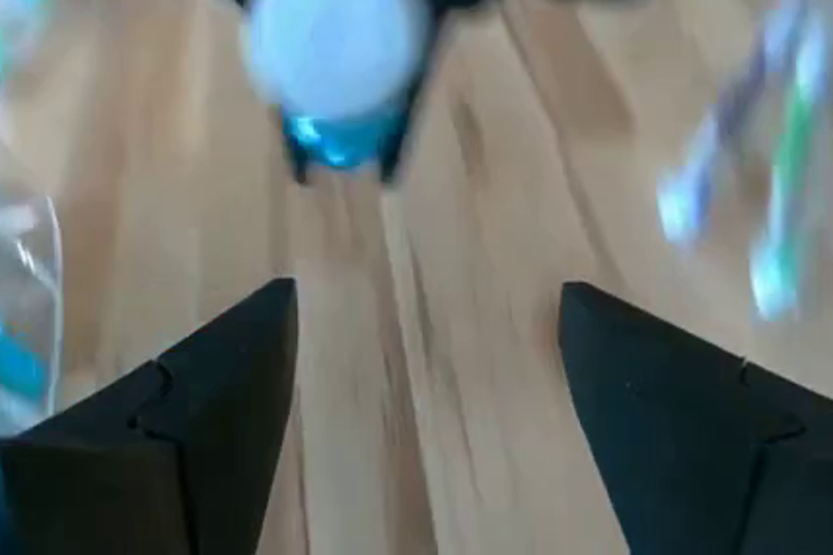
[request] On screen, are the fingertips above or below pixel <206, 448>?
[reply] Above
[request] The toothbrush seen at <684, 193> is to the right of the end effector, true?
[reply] Yes
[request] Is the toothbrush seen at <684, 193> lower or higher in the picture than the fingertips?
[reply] Higher
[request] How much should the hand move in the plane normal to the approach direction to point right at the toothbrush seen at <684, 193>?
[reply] Right: 12.3 centimeters, down: 3.2 centimeters
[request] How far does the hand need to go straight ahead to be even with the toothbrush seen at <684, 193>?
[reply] 16.5 centimeters
